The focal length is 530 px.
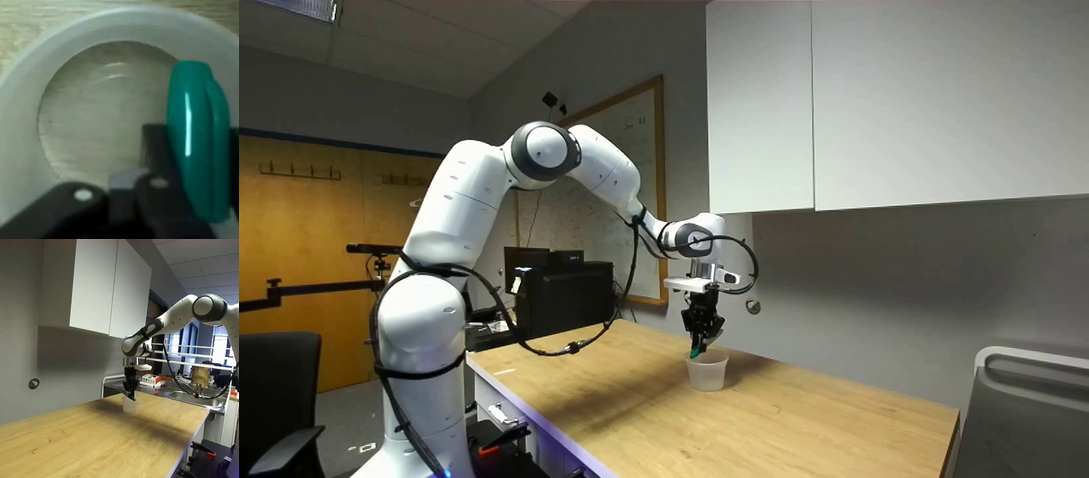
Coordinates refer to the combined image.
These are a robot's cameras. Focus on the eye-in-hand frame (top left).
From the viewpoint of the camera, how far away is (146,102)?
27.1cm

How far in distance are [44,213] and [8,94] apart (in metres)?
0.108

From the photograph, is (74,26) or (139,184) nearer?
(139,184)

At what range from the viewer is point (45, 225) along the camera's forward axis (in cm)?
10.8

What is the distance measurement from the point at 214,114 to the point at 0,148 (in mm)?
93

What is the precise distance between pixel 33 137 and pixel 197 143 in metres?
0.120

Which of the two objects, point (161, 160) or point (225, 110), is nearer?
point (161, 160)

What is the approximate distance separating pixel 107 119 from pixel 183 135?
0.117 m

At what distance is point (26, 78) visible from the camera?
222 mm

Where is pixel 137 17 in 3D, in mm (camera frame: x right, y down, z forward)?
(7, -38, 196)

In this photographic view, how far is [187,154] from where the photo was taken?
154 millimetres

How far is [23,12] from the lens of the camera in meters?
0.261

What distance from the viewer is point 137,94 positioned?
0.270 metres

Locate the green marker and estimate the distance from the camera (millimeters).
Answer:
(192, 104), 160 millimeters

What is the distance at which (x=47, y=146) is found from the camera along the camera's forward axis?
27.0 centimetres

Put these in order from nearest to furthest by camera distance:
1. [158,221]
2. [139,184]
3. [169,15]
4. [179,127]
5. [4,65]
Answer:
[158,221] → [139,184] → [179,127] → [169,15] → [4,65]

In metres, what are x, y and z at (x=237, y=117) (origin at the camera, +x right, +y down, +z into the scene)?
(0.047, -0.001, 0.214)

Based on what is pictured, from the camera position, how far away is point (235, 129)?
165 millimetres
